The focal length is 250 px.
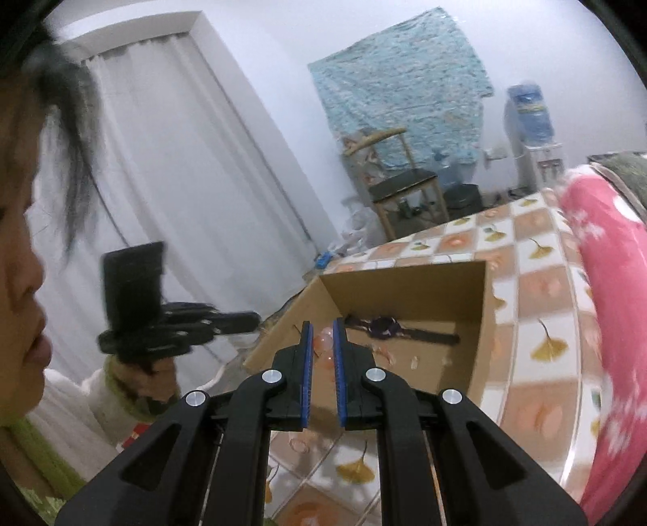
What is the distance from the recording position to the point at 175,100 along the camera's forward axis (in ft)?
3.667

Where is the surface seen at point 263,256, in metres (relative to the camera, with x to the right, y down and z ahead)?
(-0.363, -0.070, 1.572)

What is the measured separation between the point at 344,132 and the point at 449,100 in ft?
2.867

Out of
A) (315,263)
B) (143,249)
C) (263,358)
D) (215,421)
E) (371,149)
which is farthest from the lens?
(315,263)

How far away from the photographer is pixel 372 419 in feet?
0.215

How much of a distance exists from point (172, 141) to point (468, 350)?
1611mm

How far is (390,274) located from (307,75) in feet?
6.773

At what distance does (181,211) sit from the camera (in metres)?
1.192

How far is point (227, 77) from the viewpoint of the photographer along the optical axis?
130.4 centimetres

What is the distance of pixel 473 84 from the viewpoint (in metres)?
1.055

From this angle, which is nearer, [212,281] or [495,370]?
[495,370]

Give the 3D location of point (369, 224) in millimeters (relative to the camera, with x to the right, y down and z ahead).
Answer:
(348, -300, 1706)

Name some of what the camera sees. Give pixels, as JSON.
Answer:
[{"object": "pink bead bracelet", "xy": [326, 344]}, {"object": "pink bedspread", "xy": [607, 259]}]

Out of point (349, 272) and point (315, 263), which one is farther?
point (315, 263)

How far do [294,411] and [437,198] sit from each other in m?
1.395

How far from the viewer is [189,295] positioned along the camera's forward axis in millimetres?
1209

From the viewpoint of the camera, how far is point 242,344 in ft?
4.579

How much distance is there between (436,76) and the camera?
1.154 m
